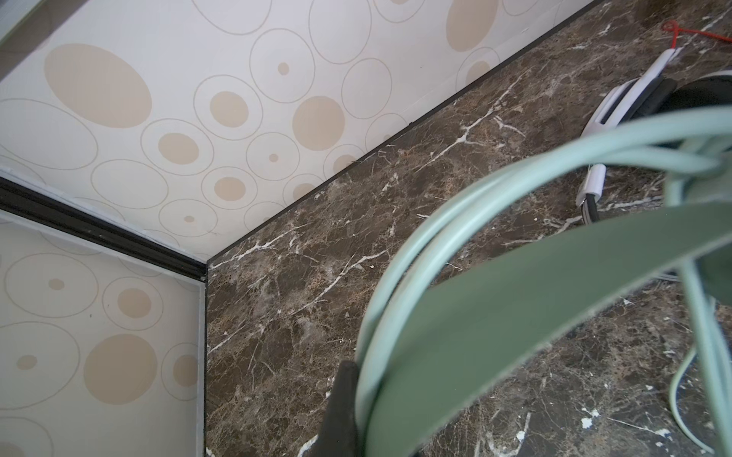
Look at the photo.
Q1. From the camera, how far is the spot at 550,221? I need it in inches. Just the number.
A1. 13.9

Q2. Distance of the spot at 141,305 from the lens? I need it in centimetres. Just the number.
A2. 49.4

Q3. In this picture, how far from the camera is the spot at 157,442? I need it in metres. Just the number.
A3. 0.412

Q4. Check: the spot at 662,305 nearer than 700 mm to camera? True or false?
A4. True.

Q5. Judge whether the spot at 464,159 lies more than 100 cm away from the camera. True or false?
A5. False.

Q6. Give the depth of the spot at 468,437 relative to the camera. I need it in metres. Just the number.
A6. 0.288

